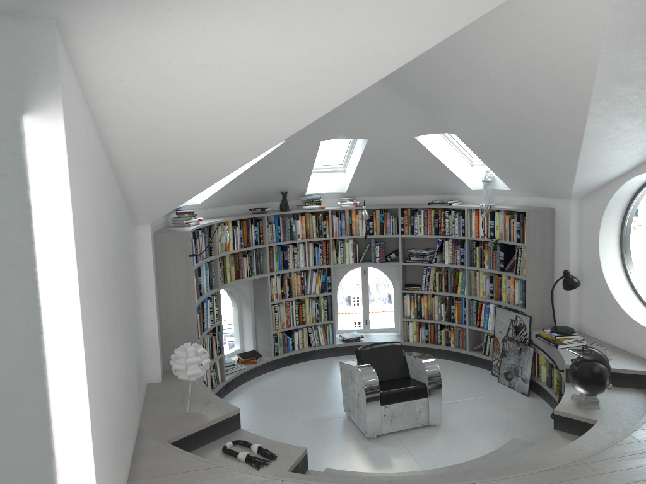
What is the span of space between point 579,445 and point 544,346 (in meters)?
2.00

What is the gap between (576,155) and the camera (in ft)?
15.7

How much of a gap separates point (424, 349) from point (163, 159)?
4987mm

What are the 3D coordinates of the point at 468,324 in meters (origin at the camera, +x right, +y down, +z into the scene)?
(1.86, 1.27, 7.17)

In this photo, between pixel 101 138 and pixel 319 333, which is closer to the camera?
pixel 101 138

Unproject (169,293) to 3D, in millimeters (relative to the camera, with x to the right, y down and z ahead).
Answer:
(-1483, 658, 5398)

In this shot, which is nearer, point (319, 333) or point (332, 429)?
point (332, 429)

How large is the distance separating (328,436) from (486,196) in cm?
340

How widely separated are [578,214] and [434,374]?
7.72 ft

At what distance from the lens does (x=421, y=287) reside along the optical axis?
25.1 ft

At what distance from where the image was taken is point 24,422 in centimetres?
248

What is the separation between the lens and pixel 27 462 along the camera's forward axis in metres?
2.50

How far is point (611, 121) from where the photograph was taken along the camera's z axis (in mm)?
4165

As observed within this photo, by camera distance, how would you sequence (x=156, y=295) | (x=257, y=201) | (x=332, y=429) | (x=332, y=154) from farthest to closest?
(x=332, y=154), (x=257, y=201), (x=332, y=429), (x=156, y=295)

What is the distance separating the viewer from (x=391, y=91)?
5756 millimetres

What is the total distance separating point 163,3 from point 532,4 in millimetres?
2010

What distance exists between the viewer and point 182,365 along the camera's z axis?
4456 millimetres

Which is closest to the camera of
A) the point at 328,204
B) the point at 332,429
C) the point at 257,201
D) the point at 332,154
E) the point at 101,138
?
the point at 101,138

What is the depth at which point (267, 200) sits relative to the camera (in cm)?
743

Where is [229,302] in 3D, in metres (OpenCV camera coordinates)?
(-4.76, 3.92, 28.43)

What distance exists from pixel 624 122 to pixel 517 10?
5.15ft

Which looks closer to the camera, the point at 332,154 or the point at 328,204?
the point at 328,204

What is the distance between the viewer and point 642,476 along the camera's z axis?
338 centimetres
